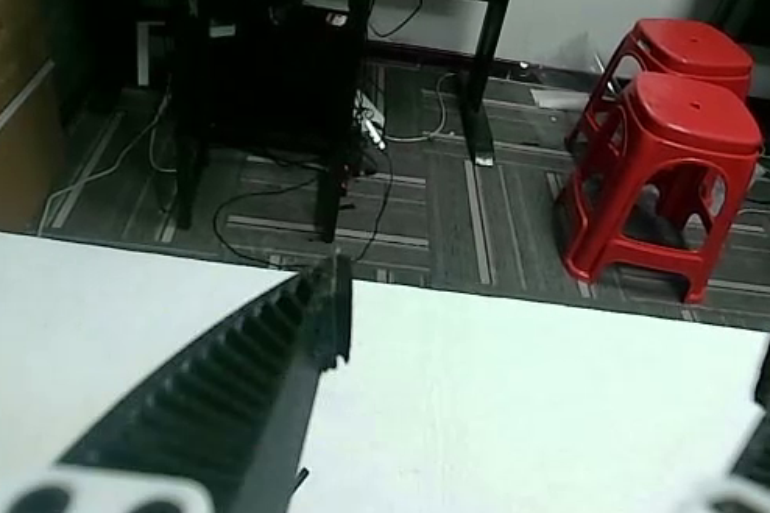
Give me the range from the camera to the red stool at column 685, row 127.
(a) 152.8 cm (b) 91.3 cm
a
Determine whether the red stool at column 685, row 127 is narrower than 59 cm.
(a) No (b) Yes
b
